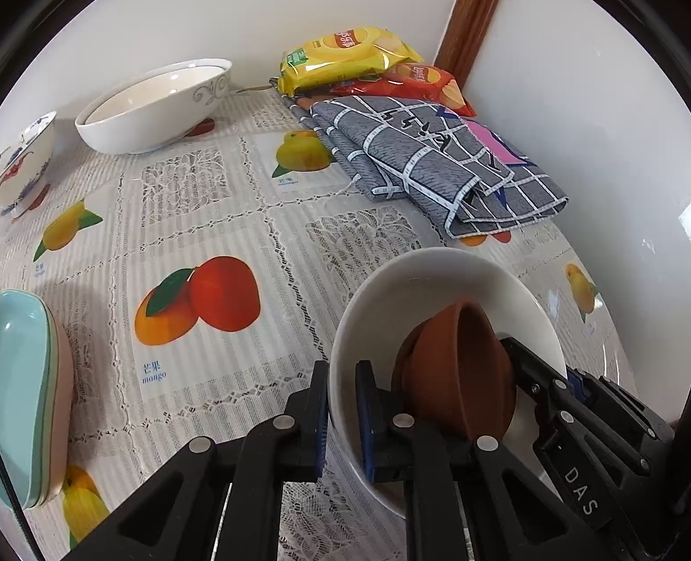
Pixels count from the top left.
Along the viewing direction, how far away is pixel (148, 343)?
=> The camera sees pixel (148, 343) at a depth of 12.7cm.
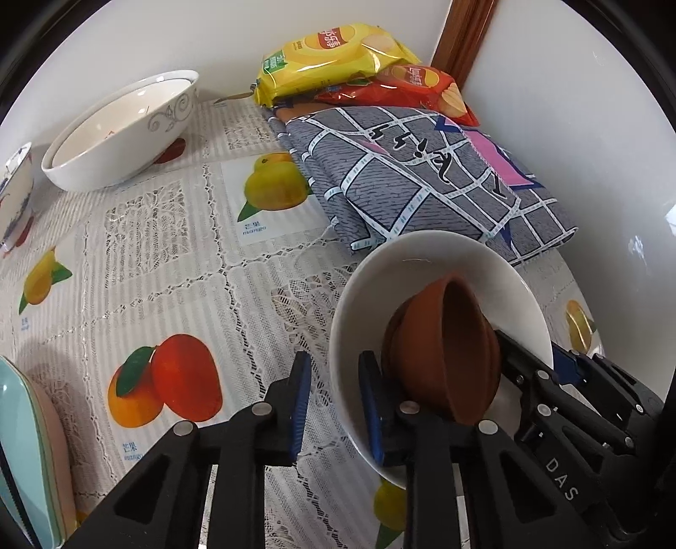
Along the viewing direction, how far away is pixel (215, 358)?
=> The camera sees pixel (215, 358) at a depth of 13.5cm.
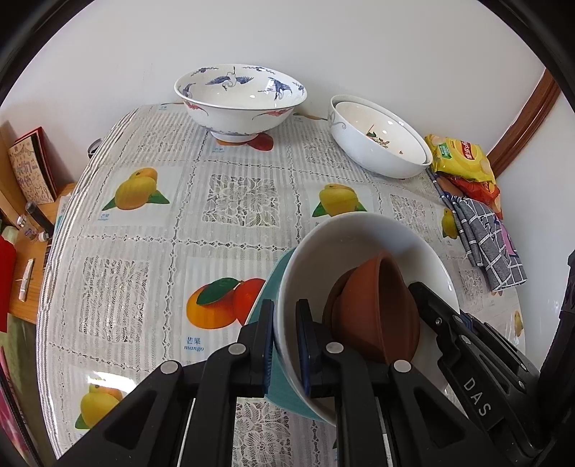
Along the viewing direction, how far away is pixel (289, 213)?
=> The camera sees pixel (289, 213) at a depth of 24.1cm.
